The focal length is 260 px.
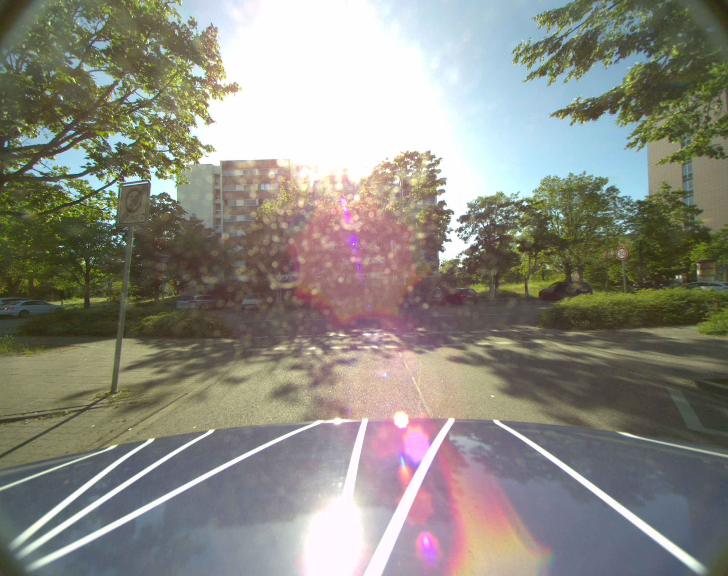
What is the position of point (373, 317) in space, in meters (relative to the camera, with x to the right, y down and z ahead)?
(0.42, 1.47, 14.21)

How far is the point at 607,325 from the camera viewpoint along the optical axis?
7.94 metres

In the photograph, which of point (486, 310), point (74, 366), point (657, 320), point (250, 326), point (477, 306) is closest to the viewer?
point (74, 366)

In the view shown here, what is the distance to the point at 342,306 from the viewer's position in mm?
23559

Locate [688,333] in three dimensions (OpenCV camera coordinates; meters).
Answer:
(8.96, 1.18, 7.08)

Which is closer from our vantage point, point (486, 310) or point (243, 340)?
point (243, 340)

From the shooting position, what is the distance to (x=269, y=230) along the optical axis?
18.3 m

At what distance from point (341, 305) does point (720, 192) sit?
7194cm

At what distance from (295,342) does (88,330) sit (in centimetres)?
741

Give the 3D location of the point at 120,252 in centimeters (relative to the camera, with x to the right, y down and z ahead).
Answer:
(-2387, -370, 2487)

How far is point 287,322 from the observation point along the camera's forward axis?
42.4 ft

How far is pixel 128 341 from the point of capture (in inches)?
322

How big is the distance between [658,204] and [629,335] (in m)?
30.3

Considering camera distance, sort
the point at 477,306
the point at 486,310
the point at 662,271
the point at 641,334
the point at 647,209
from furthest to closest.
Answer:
the point at 662,271
the point at 647,209
the point at 477,306
the point at 486,310
the point at 641,334

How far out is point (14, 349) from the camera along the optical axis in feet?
20.1

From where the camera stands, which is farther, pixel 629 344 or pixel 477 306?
pixel 477 306

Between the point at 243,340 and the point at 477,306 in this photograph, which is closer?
the point at 243,340

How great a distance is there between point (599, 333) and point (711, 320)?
3.52 m

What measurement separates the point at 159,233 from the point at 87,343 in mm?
27500

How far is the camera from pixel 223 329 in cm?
888

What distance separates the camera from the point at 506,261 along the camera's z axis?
28190 millimetres

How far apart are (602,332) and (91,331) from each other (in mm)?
16566

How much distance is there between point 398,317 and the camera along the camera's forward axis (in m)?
13.8
